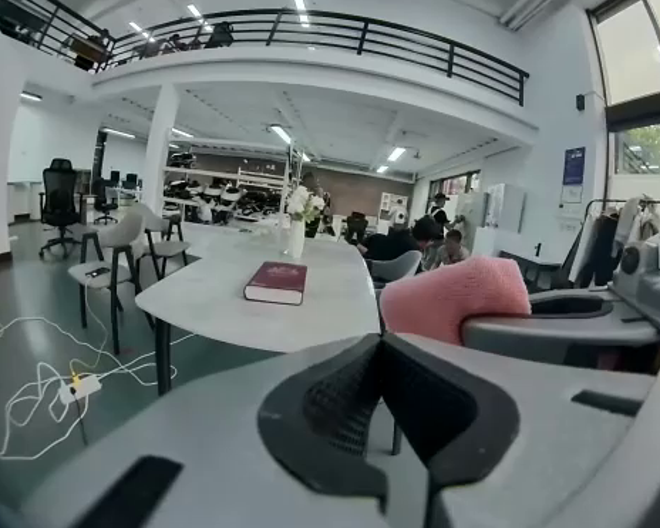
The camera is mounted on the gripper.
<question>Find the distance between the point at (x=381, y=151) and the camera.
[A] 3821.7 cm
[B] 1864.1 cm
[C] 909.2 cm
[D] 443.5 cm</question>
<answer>D</answer>
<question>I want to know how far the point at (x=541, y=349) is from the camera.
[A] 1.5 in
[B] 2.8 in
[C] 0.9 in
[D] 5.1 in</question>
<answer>B</answer>
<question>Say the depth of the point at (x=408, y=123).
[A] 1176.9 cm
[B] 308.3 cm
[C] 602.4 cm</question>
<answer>B</answer>
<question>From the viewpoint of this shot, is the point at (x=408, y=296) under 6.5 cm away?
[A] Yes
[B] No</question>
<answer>B</answer>
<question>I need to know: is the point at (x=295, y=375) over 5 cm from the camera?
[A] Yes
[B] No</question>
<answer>A</answer>
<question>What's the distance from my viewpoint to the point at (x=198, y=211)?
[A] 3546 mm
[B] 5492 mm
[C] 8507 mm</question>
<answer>B</answer>
